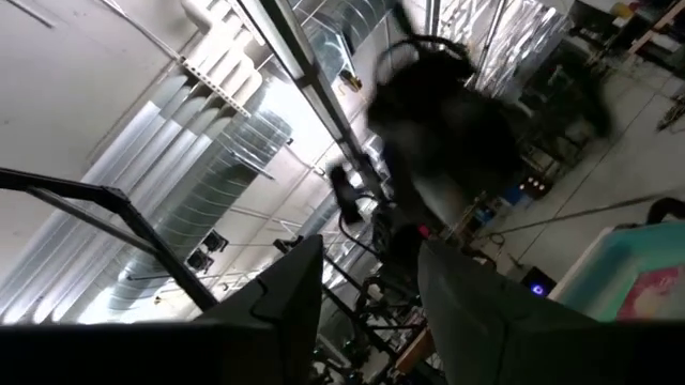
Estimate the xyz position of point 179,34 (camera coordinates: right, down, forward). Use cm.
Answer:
(-104.2, -100.1, 223.1)

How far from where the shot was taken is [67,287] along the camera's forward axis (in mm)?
2351

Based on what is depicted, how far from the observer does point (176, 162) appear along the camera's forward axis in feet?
7.785

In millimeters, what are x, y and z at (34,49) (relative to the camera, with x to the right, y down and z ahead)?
(-1516, -694, 1713)

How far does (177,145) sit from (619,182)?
4.083 metres

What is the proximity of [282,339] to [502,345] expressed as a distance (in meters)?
0.039

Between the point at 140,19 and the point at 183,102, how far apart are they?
503mm

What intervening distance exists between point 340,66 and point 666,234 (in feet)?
9.602

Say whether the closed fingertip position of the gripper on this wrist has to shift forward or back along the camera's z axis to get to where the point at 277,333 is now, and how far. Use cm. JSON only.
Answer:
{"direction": "back", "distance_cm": 5.1}

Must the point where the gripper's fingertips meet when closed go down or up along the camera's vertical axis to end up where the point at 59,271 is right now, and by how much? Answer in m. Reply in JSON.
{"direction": "down", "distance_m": 0.499}

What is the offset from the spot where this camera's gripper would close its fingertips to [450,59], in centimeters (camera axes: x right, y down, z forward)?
(7.3, -11.9, 15.7)

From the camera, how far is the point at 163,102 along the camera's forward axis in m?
2.075

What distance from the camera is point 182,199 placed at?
2757mm

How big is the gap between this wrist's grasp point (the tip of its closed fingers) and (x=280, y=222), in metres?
5.112

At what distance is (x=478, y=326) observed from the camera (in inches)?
2.73

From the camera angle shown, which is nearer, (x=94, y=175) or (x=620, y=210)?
(x=94, y=175)

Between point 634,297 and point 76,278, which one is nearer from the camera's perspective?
point 634,297

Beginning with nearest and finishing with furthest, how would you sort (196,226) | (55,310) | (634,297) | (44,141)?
(634,297) → (44,141) → (55,310) → (196,226)

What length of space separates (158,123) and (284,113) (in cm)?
116.2

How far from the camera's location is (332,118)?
2860mm

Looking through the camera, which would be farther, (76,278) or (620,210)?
(620,210)

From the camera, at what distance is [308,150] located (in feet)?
14.771

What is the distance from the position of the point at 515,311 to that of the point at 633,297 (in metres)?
0.641

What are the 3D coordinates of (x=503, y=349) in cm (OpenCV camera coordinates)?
(2.9, 2.8, 6.1)

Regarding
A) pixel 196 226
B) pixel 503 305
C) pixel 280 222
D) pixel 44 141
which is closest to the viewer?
pixel 503 305

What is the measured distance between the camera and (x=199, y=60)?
6.863 ft

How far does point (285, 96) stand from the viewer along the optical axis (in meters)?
2.984
